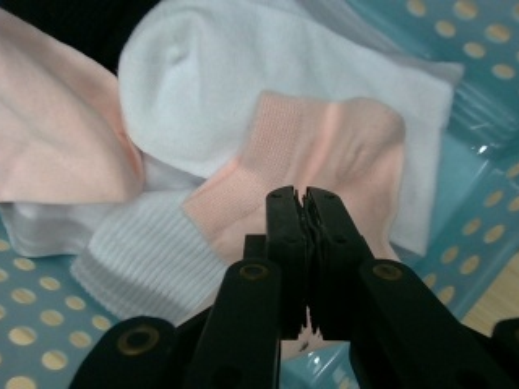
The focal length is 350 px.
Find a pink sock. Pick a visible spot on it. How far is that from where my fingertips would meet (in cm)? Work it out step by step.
Where the fingertips would meet: at (296, 214), depth ≈ 11.2 cm
Pink sock: at (325, 145), depth ≈ 13.2 cm
Forward = object depth - fingertip depth = 13.2 - 11.2 = 2.0 cm
Right of the fingertips ≈ 1.2 cm
Down from the fingertips ≈ -2.5 cm
Distance = sqrt(forward^2 + right^2 + down^2) = sqrt(2.0^2 + 1.2^2 + (-2.5)^2) = 3.4 cm
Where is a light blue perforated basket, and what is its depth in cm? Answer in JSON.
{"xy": [17, 324], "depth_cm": 13.2}
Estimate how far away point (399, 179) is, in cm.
14.4
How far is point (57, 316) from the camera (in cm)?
14.7
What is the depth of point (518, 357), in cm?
5.3
